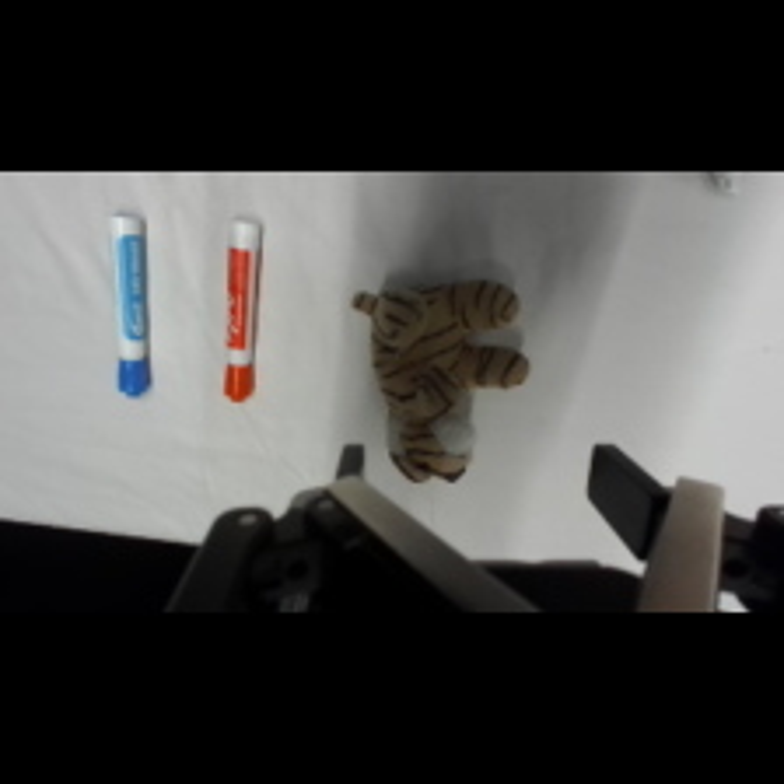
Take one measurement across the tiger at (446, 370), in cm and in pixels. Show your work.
Real size ≈ 12.0 cm
Opposite edges: (433, 288), (464, 471)
Size in pixels = √((464 − 433)² + (471 − 288)²) = 186 px
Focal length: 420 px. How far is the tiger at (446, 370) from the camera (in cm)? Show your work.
Distance = focal length × real size / size in pixels = 420 × 12.0 / 186 = 27.1 cm
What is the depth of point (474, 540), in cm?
35.2
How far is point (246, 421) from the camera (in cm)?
32.0
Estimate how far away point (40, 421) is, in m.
0.325
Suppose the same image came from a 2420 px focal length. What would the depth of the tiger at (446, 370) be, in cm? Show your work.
Distance = focal length × real size / size in pixels = 2420 × 12.0 / 186 = 156.1 cm
